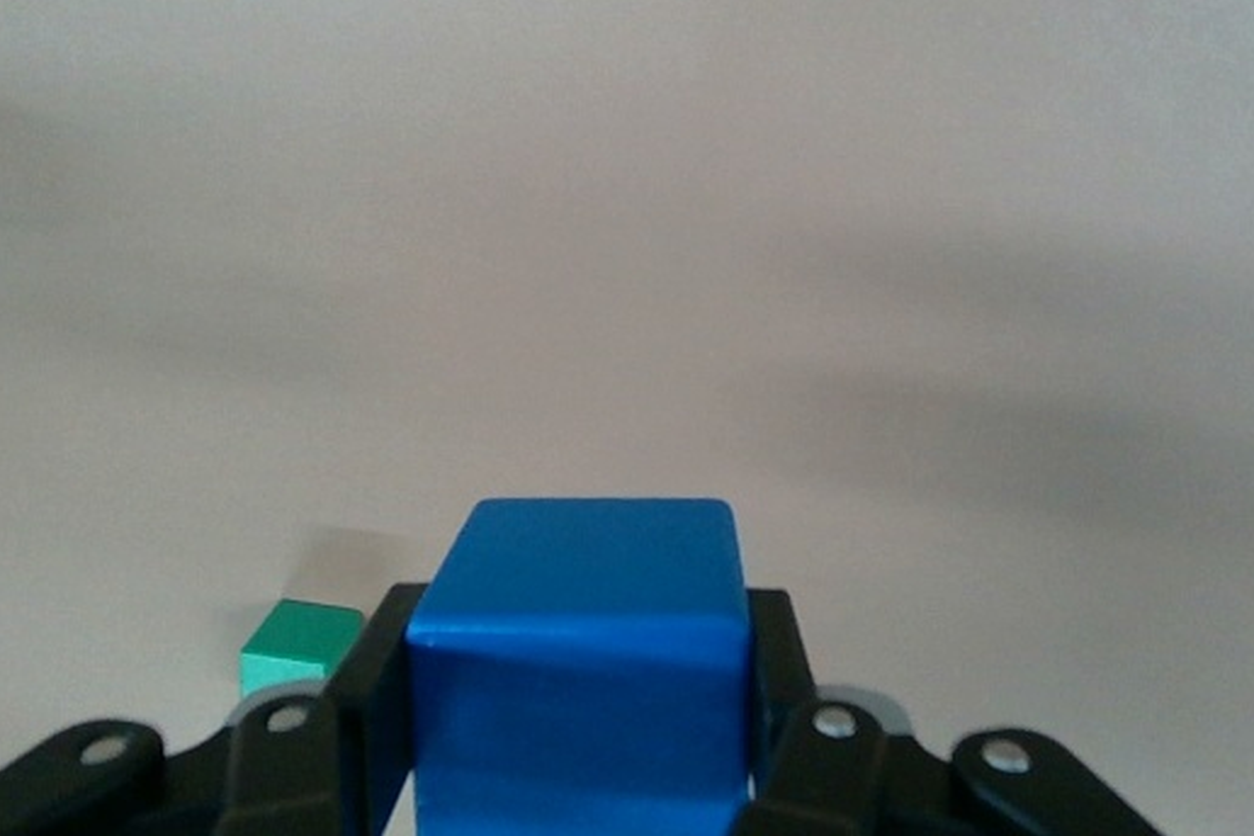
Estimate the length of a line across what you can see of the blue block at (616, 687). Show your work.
Actual span ≈ 4.7 cm
Opposite edges: (411, 687), (749, 687)
Span in pixels = 749 - 411 = 338 px
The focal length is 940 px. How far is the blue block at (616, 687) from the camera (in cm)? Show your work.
Depth = focal length · actual span / span in pixels = 940 · 4.7 / 338 = 13.1 cm
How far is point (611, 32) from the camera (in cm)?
44.3
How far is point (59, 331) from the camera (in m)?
0.51
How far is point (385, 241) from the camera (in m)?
0.48
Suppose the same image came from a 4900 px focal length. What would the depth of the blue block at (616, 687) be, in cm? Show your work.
Depth = focal length · actual span / span in pixels = 4900 · 4.7 / 338 = 68.1 cm
